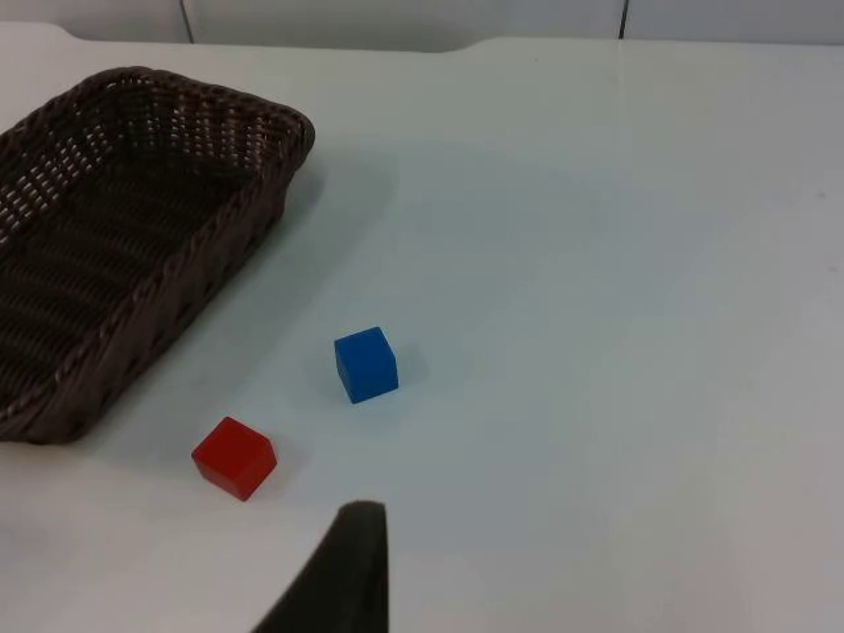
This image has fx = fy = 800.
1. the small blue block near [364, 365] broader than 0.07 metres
Nope.
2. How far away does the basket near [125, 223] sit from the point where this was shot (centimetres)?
That's 56.0 centimetres.
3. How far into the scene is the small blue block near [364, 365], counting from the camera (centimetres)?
Its depth is about 45.5 centimetres.
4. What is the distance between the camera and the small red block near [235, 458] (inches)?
I'd say 16.6 inches.
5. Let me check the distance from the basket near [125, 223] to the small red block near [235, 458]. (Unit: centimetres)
About 22.5 centimetres, straight-line.
